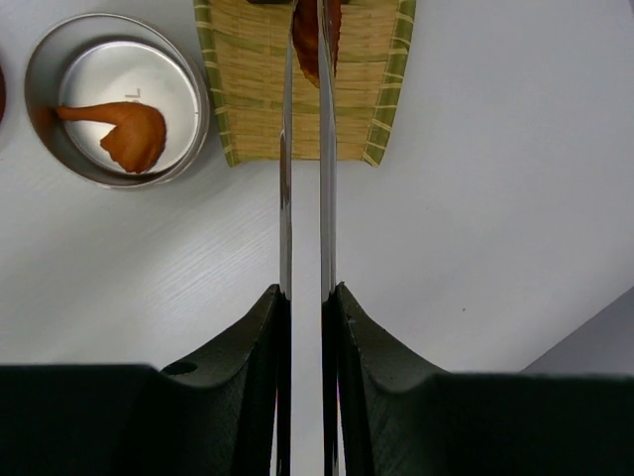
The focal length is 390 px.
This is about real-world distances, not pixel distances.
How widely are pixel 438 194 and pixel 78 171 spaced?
1.005ft

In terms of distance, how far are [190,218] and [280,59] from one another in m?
0.15

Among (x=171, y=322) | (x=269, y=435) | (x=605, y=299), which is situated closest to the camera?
(x=269, y=435)

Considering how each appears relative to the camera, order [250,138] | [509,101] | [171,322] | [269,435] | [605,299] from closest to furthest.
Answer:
[269,435] → [250,138] → [171,322] → [509,101] → [605,299]

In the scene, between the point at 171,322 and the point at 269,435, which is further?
the point at 171,322

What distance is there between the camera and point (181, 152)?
0.32 meters

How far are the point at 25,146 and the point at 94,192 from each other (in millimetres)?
57

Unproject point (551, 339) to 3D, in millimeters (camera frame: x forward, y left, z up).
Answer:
(460, -281, -118)

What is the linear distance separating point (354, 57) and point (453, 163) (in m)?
0.14

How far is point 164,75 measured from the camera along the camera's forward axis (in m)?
0.30

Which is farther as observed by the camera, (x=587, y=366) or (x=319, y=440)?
(x=587, y=366)

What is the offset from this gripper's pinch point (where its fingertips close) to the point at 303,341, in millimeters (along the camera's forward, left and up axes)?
(236, 9, -79)

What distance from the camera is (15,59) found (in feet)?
0.92

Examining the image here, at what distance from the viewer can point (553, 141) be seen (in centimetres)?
39.6

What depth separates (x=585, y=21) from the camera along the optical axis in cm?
37.3

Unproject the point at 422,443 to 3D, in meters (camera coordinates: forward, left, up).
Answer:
(0.045, -0.012, -0.024)

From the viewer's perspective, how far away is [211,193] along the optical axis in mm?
332

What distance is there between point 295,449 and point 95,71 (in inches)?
15.73

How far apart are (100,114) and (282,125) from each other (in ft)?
0.44

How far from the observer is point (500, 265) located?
0.42 m

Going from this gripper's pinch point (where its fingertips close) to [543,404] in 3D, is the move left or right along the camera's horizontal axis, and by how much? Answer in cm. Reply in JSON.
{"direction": "right", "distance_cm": 2.3}

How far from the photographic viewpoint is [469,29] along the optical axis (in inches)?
13.73

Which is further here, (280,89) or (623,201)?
(623,201)

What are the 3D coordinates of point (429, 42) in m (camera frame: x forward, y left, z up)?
(0.343, -0.100, 0.178)

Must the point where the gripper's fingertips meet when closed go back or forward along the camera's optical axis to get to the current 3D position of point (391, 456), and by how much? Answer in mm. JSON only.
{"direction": "back", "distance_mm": 91}

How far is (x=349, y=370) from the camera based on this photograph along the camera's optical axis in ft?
0.31

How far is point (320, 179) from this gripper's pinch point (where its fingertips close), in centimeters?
20.7
